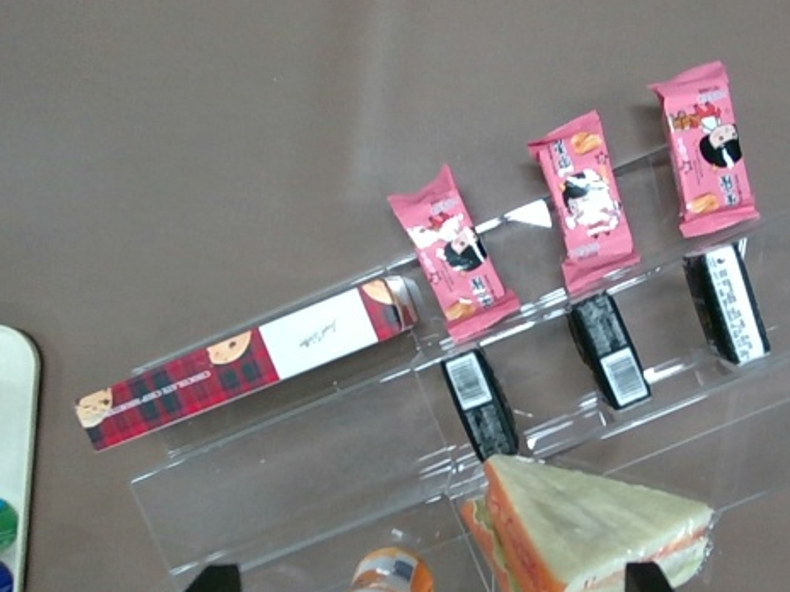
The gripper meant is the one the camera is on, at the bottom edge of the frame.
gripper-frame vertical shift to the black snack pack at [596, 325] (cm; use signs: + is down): -3.2
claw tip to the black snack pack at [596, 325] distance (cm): 27.6
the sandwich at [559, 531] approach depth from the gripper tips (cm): 17.2
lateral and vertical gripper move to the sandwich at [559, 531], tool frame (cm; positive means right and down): [4.9, 6.4]
